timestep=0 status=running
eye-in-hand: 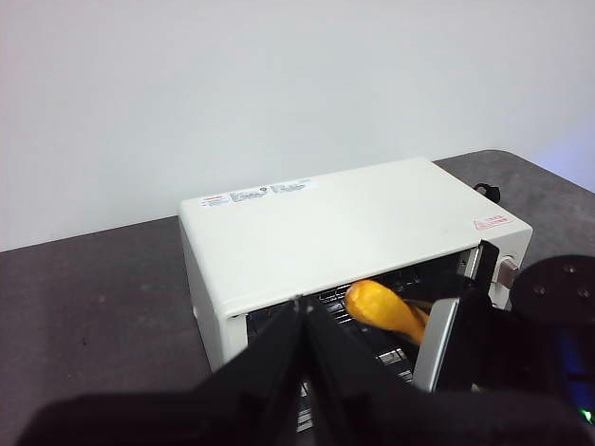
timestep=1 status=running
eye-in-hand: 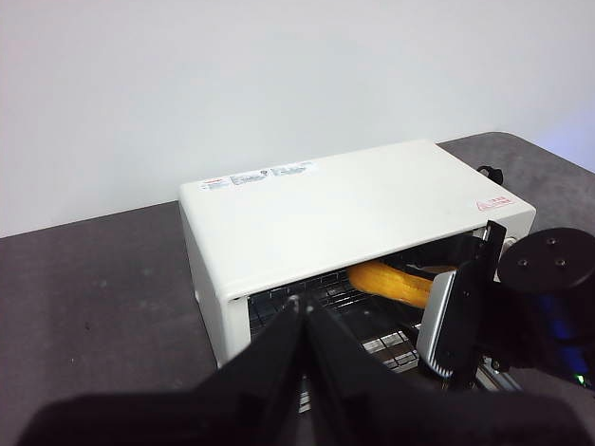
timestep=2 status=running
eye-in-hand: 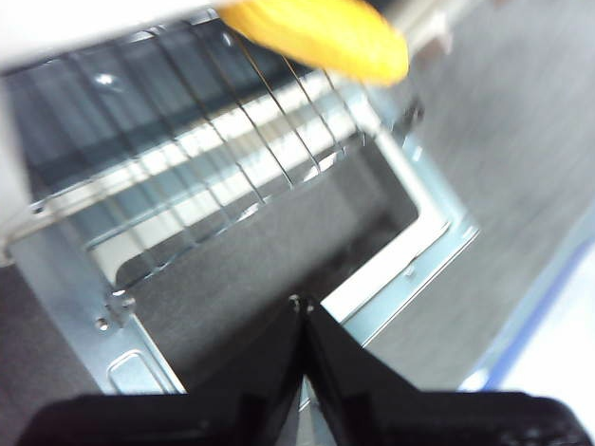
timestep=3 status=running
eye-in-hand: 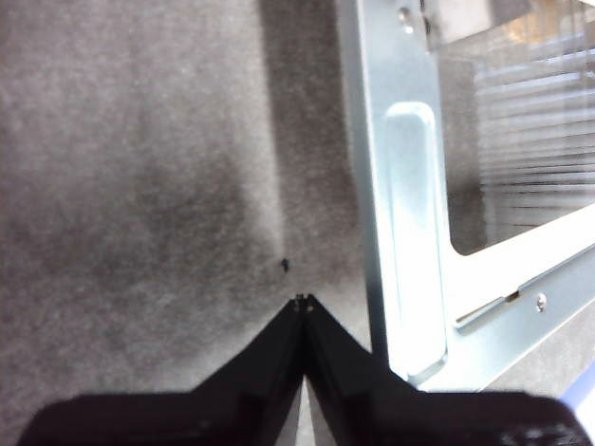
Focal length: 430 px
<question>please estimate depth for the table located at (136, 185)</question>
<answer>0.113 meters</answer>
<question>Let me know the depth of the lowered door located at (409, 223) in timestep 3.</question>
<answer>0.115 meters</answer>
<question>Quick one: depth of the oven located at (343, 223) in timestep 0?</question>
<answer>0.481 meters</answer>
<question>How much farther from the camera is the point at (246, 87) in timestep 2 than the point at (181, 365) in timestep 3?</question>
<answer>0.219 meters</answer>
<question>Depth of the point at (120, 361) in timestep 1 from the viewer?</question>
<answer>0.557 meters</answer>
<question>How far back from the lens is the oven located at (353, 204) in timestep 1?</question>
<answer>0.478 meters</answer>
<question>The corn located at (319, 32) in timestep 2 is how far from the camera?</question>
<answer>0.243 meters</answer>
